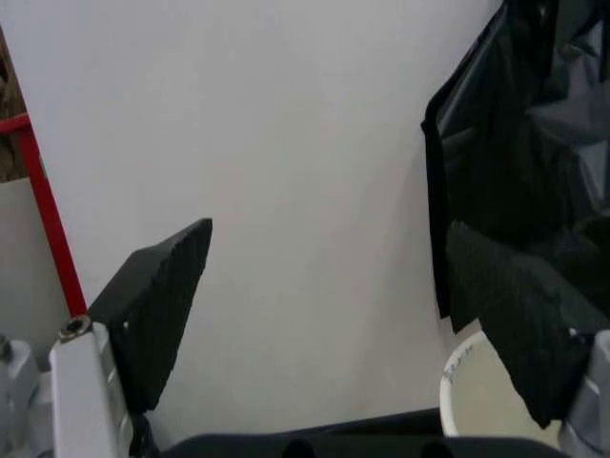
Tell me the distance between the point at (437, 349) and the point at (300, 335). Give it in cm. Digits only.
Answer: 25.1
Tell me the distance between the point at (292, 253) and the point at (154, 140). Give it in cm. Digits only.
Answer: 26.4
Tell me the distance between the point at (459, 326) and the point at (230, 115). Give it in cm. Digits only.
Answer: 45.2
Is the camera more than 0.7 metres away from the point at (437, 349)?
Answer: no
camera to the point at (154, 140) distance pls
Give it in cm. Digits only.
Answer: 49.8
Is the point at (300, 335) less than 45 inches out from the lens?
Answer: yes
